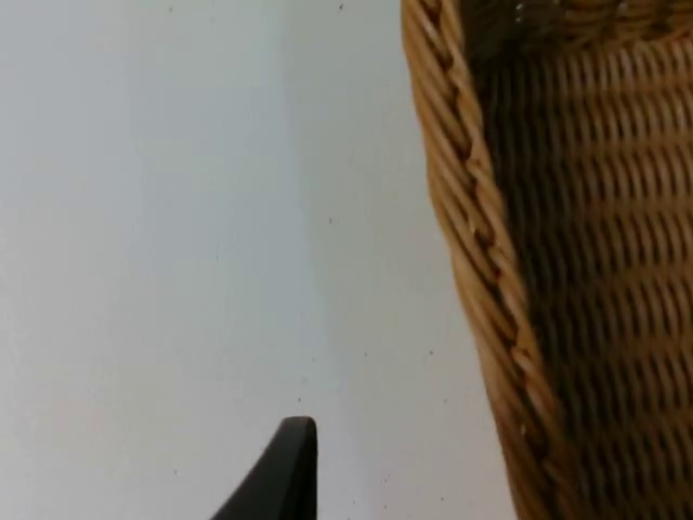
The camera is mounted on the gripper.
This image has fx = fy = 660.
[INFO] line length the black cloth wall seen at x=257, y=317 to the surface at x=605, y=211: Not in the image.
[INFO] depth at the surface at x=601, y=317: 23.4 cm.
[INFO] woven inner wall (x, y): x=606, y=272
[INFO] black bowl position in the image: Black bowl not visible.
